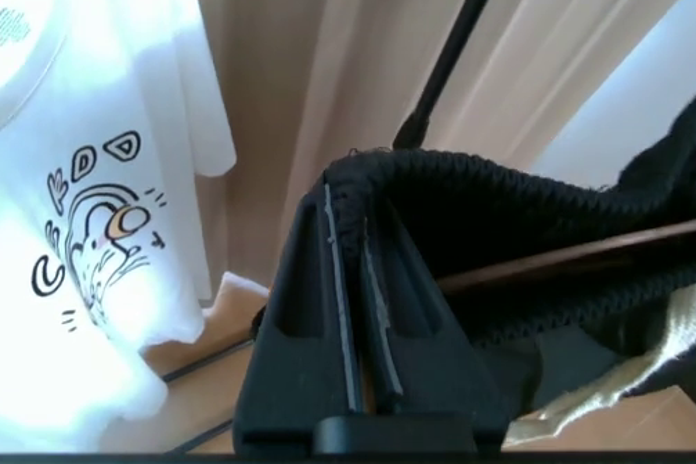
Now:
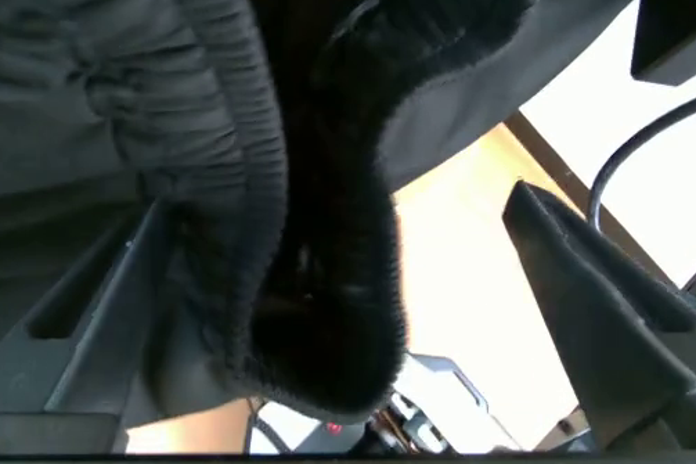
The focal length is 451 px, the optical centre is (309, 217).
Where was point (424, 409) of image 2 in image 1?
out of view
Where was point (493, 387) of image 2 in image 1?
out of view
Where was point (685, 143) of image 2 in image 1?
out of view
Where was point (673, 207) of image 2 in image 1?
out of view
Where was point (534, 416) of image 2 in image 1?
out of view
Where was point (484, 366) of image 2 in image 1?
out of view
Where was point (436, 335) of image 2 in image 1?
out of view
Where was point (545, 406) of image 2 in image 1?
out of view
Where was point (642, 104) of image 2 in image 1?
out of view
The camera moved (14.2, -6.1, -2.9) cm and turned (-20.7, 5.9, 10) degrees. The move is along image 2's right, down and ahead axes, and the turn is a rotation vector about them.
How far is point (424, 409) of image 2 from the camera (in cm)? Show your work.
In image 1: out of view, so can't triangulate
Estimated depth ≈ 96.1 cm
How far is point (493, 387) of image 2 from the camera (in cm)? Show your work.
In image 1: out of view, so can't triangulate
Estimated depth ≈ 128.8 cm
